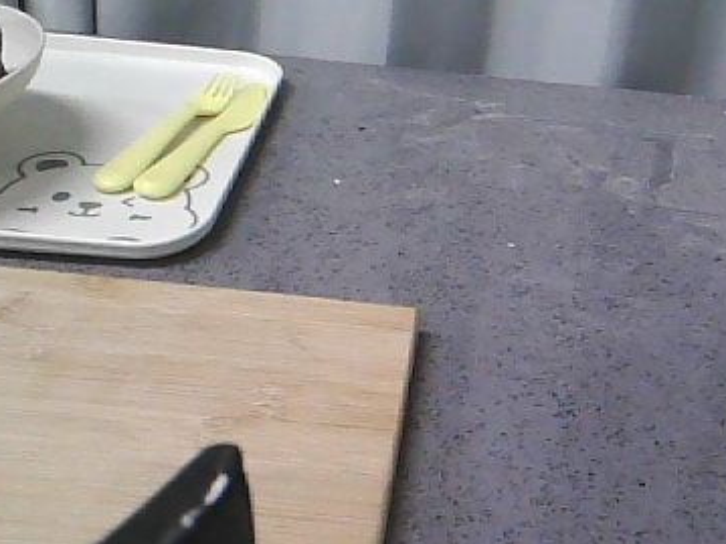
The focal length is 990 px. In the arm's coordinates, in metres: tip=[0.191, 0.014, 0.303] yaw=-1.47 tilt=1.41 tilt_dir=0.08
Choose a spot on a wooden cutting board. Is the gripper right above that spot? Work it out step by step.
Wooden cutting board: pixel (69, 462)
Going straight down, the gripper lands: below the picture
Error right in the picture ~ -0.142 m
Error up in the picture ~ 0.185 m
Picture right, in the arm's axes = (cos(yaw), sin(yaw)) = (cos(-1.47), sin(-1.47)) = (0.101, -0.995)
Picture up, in the arm's axes = (-sin(yaw), cos(yaw)) = (0.995, 0.101)
Move = error right * picture right + error up * picture up = -0.142 * (0.101, -0.995) + 0.185 * (0.995, 0.101) = (0.170, 0.160) m
New position = tip + move = (0.191, 0.014) + (0.170, 0.160) = (0.361, 0.174) m
Length of the move = sqrt(0.170**2 + 0.160**2) = 0.233 m
Lined up (within 0.02 m)? 0.233 >= 0.02, so no
